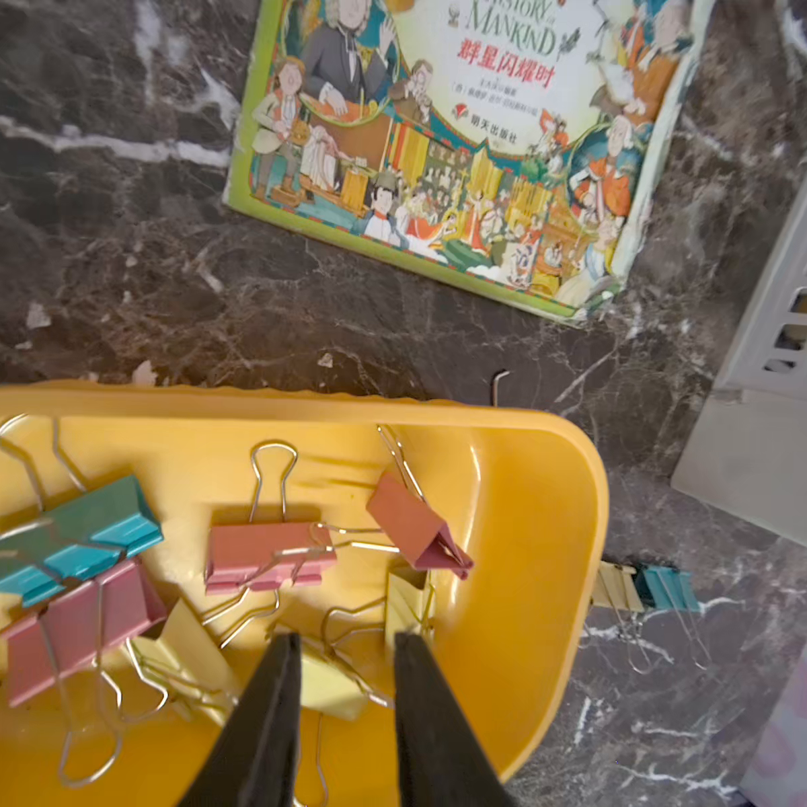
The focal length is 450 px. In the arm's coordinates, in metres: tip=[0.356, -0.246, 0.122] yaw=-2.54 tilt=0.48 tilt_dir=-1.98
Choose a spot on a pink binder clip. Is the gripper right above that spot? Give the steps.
Pink binder clip: at (261, 556)
Going straight down, the gripper lands at: (248, 479)
Offset right in the picture ≈ 0.001 m
Offset up in the picture ≈ -0.025 m
Picture right, in the arm's axes = (cos(yaw), sin(yaw)) = (cos(-2.54), sin(-2.54)) = (-0.824, -0.566)
Picture up, in the arm's axes = (-sin(yaw), cos(yaw)) = (0.566, -0.824)
Move = offset right × picture right + offset up × picture up = 0.001 × (-0.824, -0.566) + (-0.025) × (0.566, -0.824) = (-0.015, 0.020) m
Target = tip + move = (0.356, -0.246) + (-0.015, 0.020) = (0.341, -0.226) m
Distance to move = √((-0.015)² + 0.020²) = 0.025 m
Lined up (within 0.02 m)? 0.025 ≥ 0.02, so no
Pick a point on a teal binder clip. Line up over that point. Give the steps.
Teal binder clip: at (95, 530)
Going straight down, the gripper lands at: (248, 479)
Offset right in the picture ≈ -0.055 m
Offset up in the picture ≈ -0.002 m
Picture right, in the arm's axes = (cos(yaw), sin(yaw)) = (cos(-2.54), sin(-2.54)) = (-0.824, -0.566)
Picture up, in the arm's axes = (-sin(yaw), cos(yaw)) = (0.566, -0.824)
Move = offset right × picture right + offset up × picture up = -0.055 × (-0.824, -0.566) + (-0.002) × (0.566, -0.824) = (0.044, 0.033) m
Target = tip + move = (0.356, -0.246) + (0.044, 0.033) = (0.400, -0.213) m
Distance to move = √(0.044² + 0.033²) = 0.055 m
Lined up already (within 0.02 m)? 0.055 ≥ 0.02, so no
